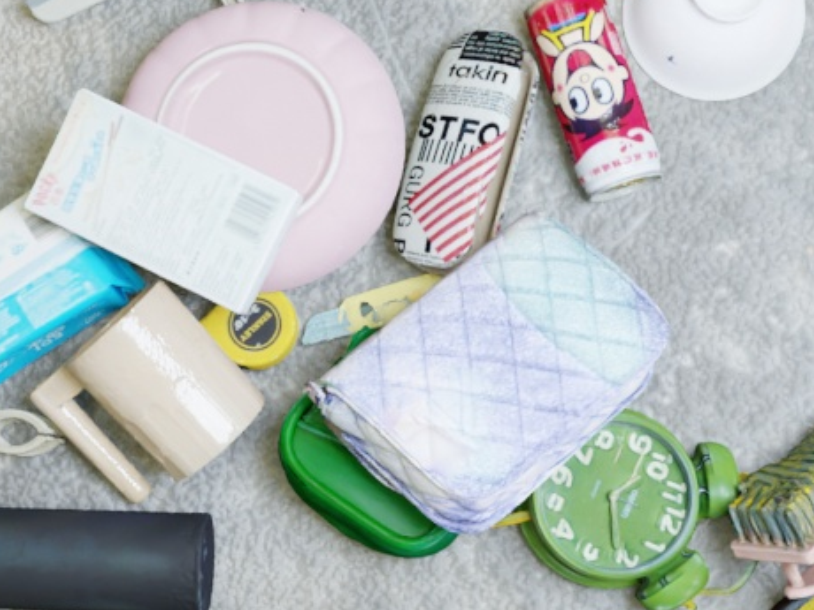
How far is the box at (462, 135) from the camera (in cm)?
106.4
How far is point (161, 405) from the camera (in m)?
0.996
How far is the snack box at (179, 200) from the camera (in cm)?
101.3
